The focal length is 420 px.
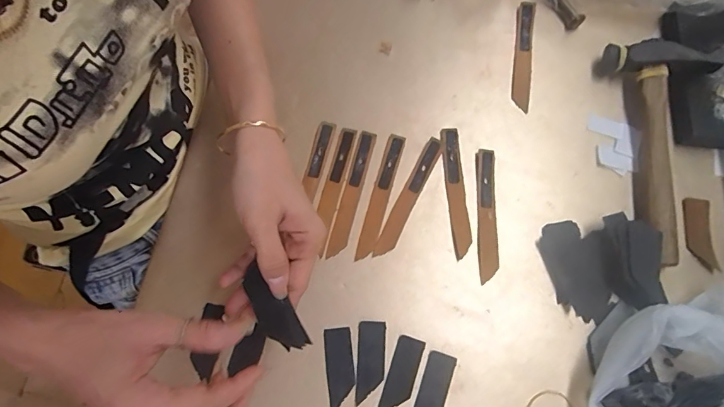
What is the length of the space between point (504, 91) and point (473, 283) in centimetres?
19.5

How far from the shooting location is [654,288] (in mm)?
348

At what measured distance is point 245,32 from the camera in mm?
326

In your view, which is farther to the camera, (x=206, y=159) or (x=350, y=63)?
(x=350, y=63)

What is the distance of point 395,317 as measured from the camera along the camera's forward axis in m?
0.36

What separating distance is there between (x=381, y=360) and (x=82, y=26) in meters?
0.31

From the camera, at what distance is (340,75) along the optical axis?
1.401 feet

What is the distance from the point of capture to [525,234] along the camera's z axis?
1.251 ft

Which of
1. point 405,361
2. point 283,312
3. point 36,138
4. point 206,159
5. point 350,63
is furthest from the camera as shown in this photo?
point 350,63

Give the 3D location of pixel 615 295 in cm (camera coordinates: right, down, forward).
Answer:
(21.7, 7.9, 36.1)

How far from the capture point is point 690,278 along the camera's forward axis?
1.198 ft

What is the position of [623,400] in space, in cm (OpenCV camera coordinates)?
(20.2, 15.3, 32.4)

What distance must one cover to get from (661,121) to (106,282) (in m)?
0.56

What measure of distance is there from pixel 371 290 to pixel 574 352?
178mm

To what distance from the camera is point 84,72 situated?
22.9cm

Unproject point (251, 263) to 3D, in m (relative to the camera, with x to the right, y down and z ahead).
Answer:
(-0.084, 0.046, 0.313)

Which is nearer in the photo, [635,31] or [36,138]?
[36,138]

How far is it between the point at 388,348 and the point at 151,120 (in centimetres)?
27.1

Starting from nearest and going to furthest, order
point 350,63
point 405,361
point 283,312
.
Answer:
point 283,312 < point 405,361 < point 350,63

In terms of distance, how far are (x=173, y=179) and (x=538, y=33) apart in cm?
39.7

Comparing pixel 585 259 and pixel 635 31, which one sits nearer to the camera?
pixel 585 259

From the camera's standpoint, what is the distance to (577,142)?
0.41 m

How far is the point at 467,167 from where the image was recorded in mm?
396
